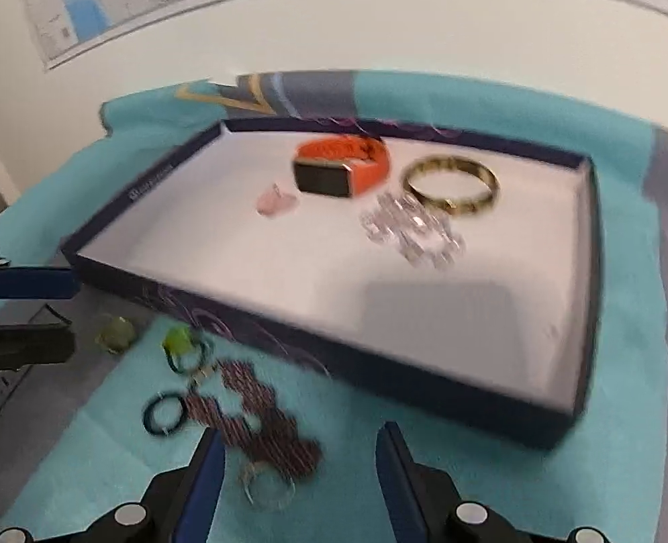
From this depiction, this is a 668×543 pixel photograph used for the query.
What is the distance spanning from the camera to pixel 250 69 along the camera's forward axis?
0.409 meters

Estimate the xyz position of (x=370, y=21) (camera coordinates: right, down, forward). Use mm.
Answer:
(36, -222, 316)

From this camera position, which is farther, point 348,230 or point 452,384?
point 348,230

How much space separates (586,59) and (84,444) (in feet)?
1.333

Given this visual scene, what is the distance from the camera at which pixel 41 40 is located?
1.732ft

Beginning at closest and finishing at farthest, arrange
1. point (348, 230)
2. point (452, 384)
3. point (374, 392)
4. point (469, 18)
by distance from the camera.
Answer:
point (452, 384) → point (374, 392) → point (348, 230) → point (469, 18)

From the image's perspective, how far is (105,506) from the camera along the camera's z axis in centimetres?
13.2

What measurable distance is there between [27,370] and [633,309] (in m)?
0.344

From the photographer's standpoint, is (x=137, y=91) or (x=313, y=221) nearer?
(x=313, y=221)

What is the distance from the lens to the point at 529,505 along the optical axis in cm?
11.4

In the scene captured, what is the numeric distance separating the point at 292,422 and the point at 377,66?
0.317 metres

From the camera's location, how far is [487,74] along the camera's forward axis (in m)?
0.295

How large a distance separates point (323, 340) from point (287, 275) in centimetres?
7.8

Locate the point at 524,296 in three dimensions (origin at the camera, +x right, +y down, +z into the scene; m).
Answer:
(0.092, 0.009, 0.183)

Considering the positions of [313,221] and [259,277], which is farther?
[313,221]

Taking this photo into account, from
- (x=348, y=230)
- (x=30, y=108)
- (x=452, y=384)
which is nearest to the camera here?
(x=452, y=384)

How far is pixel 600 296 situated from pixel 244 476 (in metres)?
0.156

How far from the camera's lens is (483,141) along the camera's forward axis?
0.826ft

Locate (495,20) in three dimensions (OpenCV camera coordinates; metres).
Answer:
(0.129, -0.201, 0.262)

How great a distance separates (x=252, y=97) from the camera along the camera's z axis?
0.408 meters

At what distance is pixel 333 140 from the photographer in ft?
0.973

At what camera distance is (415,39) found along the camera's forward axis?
308 millimetres

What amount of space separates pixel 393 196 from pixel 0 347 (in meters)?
0.224
